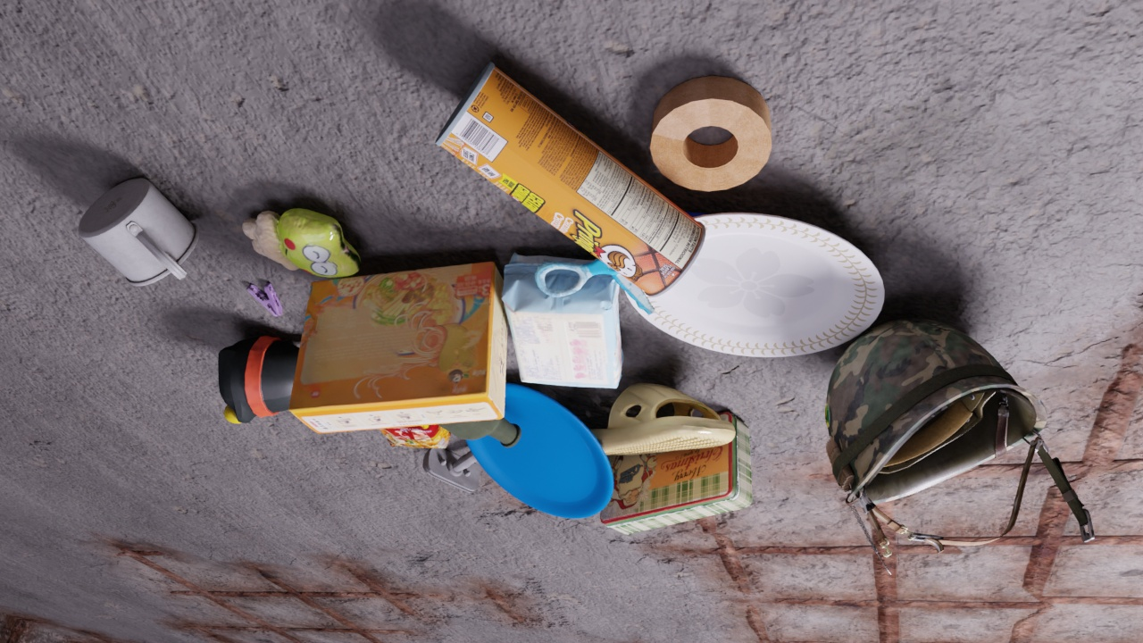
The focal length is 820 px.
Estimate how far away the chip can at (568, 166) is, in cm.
65.3
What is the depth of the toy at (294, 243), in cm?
80.5
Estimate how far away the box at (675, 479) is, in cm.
103.5
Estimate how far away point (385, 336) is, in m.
0.770
